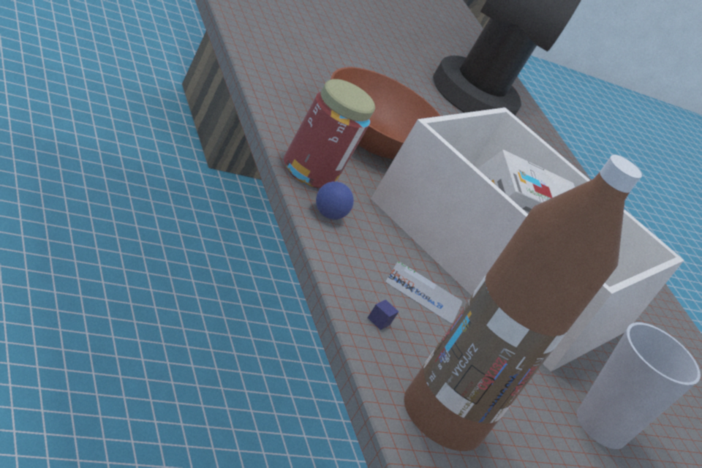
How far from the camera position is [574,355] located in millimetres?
1261

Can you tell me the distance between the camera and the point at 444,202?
4.205ft

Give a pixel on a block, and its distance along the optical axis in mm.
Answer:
[382, 314], 1135 mm

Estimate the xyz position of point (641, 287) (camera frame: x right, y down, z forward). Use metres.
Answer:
(0.329, 0.061, 1.261)

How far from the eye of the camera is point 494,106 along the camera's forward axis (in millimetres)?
1676

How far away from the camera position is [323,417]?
2.08 metres

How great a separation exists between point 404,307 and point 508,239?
14.4 cm

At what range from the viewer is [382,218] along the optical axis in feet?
4.34

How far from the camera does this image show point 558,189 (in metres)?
1.33

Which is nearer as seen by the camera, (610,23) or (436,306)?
(436,306)

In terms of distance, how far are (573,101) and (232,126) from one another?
1.94 metres

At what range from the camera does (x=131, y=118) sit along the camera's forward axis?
8.485ft

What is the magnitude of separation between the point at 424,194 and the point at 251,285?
105.3 centimetres

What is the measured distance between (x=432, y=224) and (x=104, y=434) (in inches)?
30.70

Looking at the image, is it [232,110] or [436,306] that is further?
[232,110]

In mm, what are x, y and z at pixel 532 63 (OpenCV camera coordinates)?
(687, -645, 4214)

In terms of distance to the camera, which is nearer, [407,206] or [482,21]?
[407,206]

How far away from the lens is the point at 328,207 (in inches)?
48.81

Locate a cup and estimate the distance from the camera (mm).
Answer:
(636, 385), 1115 mm
